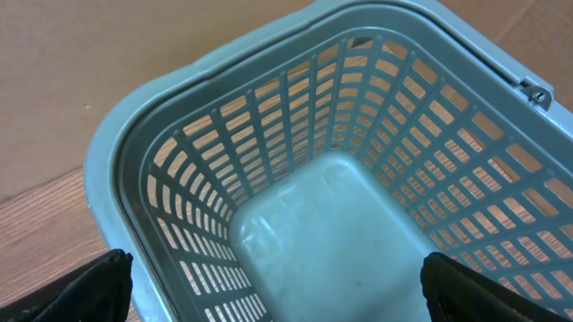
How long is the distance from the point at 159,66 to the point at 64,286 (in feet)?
1.254

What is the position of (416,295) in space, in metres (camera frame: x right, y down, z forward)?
(0.175, 0.179, 0.379)

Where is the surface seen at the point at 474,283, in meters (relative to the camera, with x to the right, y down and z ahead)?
(0.047, 0.031, 0.071)

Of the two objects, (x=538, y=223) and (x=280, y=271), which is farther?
(x=280, y=271)

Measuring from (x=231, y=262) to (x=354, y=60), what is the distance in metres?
0.268

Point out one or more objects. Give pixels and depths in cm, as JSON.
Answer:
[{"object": "grey basket", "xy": [313, 215], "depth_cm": 42.3}]

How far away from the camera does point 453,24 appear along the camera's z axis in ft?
0.709

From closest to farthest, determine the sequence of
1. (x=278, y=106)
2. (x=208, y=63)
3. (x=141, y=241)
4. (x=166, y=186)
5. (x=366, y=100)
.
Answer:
(x=141, y=241), (x=208, y=63), (x=166, y=186), (x=278, y=106), (x=366, y=100)

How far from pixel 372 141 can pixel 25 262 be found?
1.762ft

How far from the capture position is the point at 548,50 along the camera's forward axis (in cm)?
43.1

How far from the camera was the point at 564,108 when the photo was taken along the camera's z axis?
0.197m

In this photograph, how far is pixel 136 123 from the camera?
192mm

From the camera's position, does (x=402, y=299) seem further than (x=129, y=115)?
Yes

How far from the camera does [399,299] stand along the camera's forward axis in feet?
1.239

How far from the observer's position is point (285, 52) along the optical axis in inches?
9.05

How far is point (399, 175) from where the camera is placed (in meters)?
0.384

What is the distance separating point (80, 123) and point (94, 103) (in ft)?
0.149

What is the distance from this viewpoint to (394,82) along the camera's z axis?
295mm
